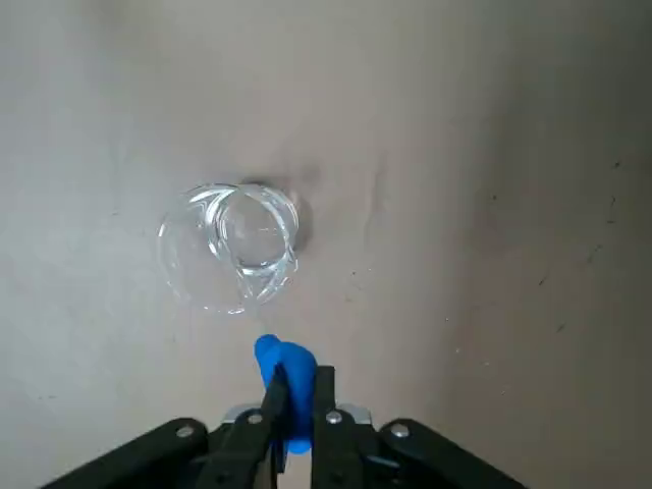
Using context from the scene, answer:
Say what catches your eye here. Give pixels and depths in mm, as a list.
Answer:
- pipette [299, 371]: 143 mm

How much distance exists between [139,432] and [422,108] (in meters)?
0.449

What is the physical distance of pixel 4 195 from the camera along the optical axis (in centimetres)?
37.9

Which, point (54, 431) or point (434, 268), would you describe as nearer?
point (434, 268)

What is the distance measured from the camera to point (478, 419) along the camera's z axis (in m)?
0.430

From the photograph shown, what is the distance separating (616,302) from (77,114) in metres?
0.566

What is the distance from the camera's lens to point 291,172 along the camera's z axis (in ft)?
1.240

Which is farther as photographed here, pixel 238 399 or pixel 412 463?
pixel 238 399

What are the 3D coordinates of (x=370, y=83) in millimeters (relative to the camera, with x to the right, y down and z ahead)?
(40, -151, 364)

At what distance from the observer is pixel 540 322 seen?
41.0 centimetres

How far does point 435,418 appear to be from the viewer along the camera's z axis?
1.406 ft

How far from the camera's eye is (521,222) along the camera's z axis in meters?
0.390

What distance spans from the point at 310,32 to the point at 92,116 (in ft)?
0.714

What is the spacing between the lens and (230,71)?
0.361m

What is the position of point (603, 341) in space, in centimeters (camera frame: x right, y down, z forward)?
(29.3, 10.1, 41.5)

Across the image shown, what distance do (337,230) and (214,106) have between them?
0.165m

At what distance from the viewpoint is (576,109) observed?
371 millimetres
